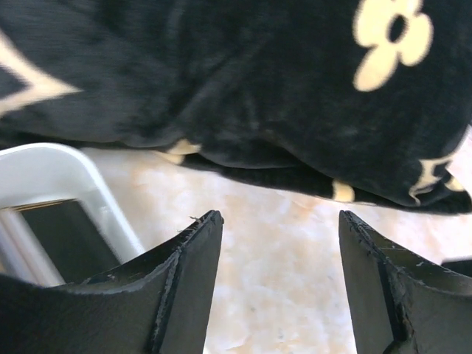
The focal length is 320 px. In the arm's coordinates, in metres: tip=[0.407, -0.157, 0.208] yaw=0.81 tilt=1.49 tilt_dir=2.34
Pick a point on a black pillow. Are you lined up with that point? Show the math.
Black pillow: pixel (305, 96)
Spot straight below the gripper: (189, 305)
Offset right in the image ≈ 0.051 m
Offset up in the image ≈ 0.161 m
Image right, in the arm's axes = (cos(yaw), sin(yaw)) = (cos(0.81), sin(0.81)) = (0.689, 0.724)
Image up, in the arm's axes = (-sin(yaw), cos(yaw)) = (-0.724, 0.689)
Move = offset right × image right + offset up × image up = 0.051 × (0.689, 0.724) + 0.161 × (-0.724, 0.689) = (-0.081, 0.148) m
Goal = tip + move = (0.407, -0.157) + (-0.081, 0.148) = (0.326, -0.009) m
Distance to move = √((-0.081)² + 0.148²) = 0.169 m
Lined up (within 0.02 m)? 0.169 ≥ 0.02, so no
